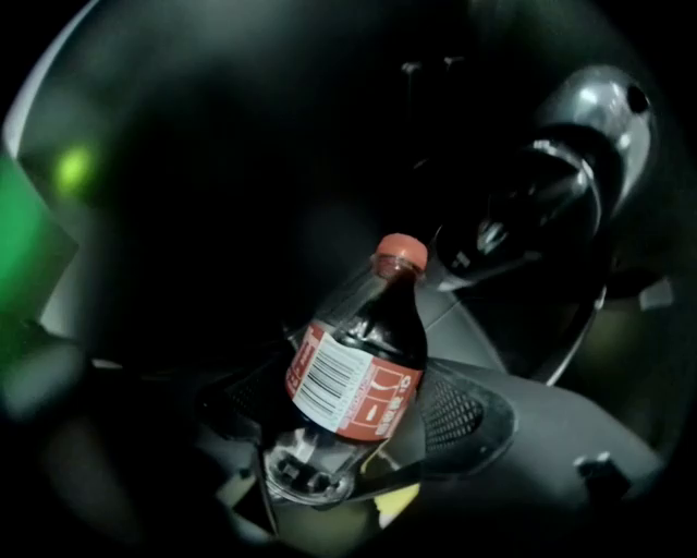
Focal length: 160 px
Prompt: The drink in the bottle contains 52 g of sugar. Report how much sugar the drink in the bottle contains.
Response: 52 g of sugar

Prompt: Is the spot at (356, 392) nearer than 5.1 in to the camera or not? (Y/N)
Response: Y.

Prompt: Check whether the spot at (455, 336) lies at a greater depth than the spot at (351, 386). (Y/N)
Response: Y.

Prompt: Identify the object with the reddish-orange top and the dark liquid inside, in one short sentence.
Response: It is a bottle of dark soda, probably cola.

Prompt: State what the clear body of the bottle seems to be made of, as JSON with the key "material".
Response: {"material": "plastic"}

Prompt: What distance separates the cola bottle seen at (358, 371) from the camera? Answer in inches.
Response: 2.1 in.

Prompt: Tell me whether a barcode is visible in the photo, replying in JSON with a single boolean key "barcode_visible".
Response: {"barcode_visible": true}

